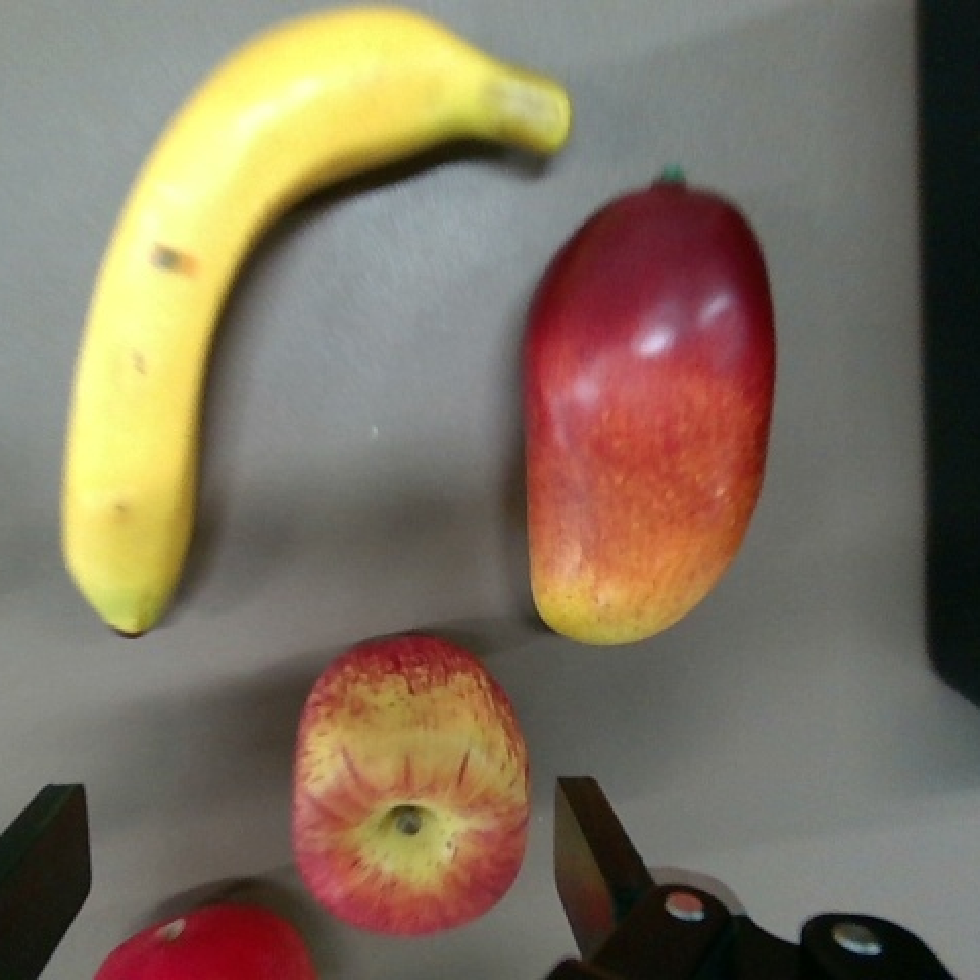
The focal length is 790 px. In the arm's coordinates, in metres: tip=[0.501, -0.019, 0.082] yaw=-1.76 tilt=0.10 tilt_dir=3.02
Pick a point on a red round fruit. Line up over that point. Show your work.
Red round fruit: at (209, 948)
Spot straight below the gripper: (334, 710)
Error right in the picture ≈ -0.039 m
Error up in the picture ≈ -0.079 m
Picture right, in the arm's axes = (cos(yaw), sin(yaw)) = (cos(-1.76), sin(-1.76)) = (-0.188, -0.982)
Picture up, in the arm's axes = (-sin(yaw), cos(yaw)) = (0.982, -0.188)
Move = error right · picture right + error up · picture up = -0.039 · (-0.188, -0.982) + (-0.079) · (0.982, -0.188) = (-0.070, 0.053) m
Target = tip + move = (0.501, -0.019) + (-0.070, 0.053) = (0.431, 0.034) m
Distance to move = √((-0.070)² + 0.053²) = 0.088 m
Lined up already (within 0.02 m)? 0.088 ≥ 0.02, so no
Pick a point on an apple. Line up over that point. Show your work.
Apple: at (409, 785)
Spot straight below the gripper: (334, 710)
Error right in the picture ≈ 0.018 m
Error up in the picture ≈ -0.014 m
Picture right, in the arm's axes = (cos(yaw), sin(yaw)) = (cos(-1.76), sin(-1.76)) = (-0.188, -0.982)
Picture up, in the arm's axes = (-sin(yaw), cos(yaw)) = (0.982, -0.188)
Move = error right · picture right + error up · picture up = 0.018 · (-0.188, -0.982) + (-0.014) · (0.982, -0.188) = (-0.017, -0.015) m
Target = tip + move = (0.501, -0.019) + (-0.017, -0.015) = (0.484, -0.034) m
Distance to move = √((-0.017)² + (-0.015)²) = 0.023 m
Lined up already (within 0.02 m)? 0.023 ≥ 0.02, so no
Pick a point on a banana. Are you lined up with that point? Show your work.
Banana: at (194, 307)
Spot straight below the gripper: (334, 710)
Error right in the picture ≈ -0.033 m
Error up in the picture ≈ 0.102 m
Picture right, in the arm's axes = (cos(yaw), sin(yaw)) = (cos(-1.76), sin(-1.76)) = (-0.188, -0.982)
Picture up, in the arm's axes = (-sin(yaw), cos(yaw)) = (0.982, -0.188)
Move = error right · picture right + error up · picture up = -0.033 · (-0.188, -0.982) + 0.102 · (0.982, -0.188) = (0.106, 0.013) m
Target = tip + move = (0.501, -0.019) + (0.106, 0.013) = (0.607, -0.006) m
Distance to move = √(0.106² + 0.013²) = 0.107 m
Lined up (within 0.02 m)? 0.107 ≥ 0.02, so no
